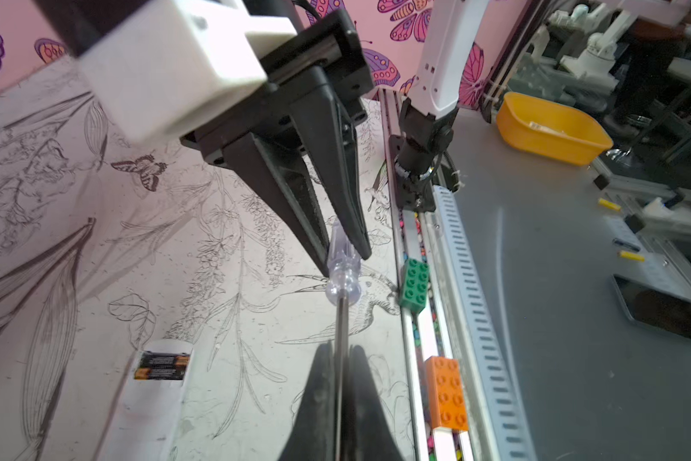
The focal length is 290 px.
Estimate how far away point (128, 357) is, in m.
0.299
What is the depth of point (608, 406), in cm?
35.4
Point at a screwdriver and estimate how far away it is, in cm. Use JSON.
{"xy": [343, 276], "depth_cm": 12.9}
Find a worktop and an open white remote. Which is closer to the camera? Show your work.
Worktop: pixel (78, 303), depth ≈ 32.1 cm
Open white remote: pixel (149, 405), depth ≈ 26.4 cm
Comparison: 26.4 < 32.1
Answer: open white remote
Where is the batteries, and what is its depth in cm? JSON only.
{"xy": [161, 367], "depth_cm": 28.6}
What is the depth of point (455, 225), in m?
0.504
